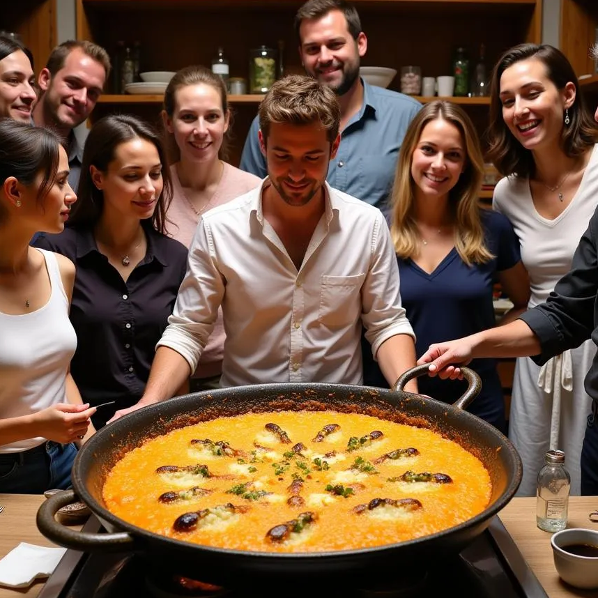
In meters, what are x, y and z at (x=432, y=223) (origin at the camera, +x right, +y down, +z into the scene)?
(0.49, -0.28, 2.84)

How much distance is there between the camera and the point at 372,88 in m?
3.50

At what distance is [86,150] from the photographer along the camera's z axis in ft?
8.59

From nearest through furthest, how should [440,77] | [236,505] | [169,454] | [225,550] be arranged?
1. [225,550]
2. [236,505]
3. [169,454]
4. [440,77]

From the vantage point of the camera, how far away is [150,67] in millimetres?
4595

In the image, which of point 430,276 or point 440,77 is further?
point 440,77

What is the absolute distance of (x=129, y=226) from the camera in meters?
2.58

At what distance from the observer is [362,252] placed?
2328 millimetres

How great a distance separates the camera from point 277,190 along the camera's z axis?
2253mm

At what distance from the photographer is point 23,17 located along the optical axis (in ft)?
13.8

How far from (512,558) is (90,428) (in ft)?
4.53

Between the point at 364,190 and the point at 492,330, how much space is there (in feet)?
4.39

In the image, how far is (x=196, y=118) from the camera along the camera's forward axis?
307cm

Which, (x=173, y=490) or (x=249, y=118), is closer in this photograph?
(x=173, y=490)

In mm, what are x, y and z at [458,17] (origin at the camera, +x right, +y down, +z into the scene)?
(935, -1656, 4535)

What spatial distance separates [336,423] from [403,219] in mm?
1117

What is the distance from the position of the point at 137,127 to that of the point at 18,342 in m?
0.91

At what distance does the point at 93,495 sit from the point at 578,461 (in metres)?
2.08

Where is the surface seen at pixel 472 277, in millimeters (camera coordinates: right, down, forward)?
(604, -74, 2692)

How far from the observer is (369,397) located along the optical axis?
1899 millimetres

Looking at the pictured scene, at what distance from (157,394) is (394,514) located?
860 mm

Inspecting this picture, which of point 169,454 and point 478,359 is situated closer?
point 169,454

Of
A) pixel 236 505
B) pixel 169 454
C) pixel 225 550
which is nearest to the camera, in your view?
pixel 225 550
